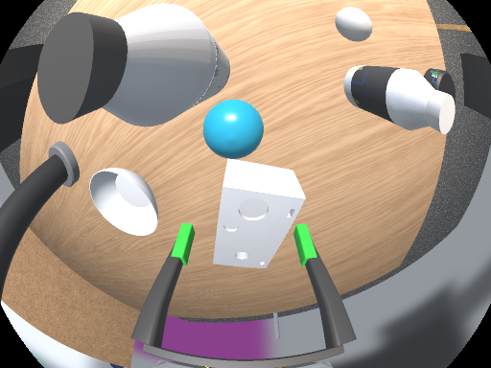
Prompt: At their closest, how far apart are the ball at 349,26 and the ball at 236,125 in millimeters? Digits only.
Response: 126

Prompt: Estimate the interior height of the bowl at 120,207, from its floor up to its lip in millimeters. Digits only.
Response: 39

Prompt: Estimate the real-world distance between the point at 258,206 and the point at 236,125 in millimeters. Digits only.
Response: 87

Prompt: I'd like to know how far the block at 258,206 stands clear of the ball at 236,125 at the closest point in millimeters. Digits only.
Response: 17

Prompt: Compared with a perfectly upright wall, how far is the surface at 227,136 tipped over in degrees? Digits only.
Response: 83

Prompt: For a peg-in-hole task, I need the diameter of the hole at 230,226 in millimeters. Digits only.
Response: 16

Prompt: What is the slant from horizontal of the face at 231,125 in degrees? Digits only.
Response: 23

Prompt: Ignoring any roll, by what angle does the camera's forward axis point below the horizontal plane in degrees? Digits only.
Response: 55

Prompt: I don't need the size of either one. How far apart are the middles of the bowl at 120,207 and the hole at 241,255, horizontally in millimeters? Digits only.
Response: 181

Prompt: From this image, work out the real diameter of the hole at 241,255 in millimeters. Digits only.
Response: 20

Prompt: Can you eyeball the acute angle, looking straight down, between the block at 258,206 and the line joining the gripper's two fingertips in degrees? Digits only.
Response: 79

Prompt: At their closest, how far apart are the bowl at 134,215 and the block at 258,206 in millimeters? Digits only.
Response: 79

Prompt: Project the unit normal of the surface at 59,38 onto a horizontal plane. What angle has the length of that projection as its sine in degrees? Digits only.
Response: 0

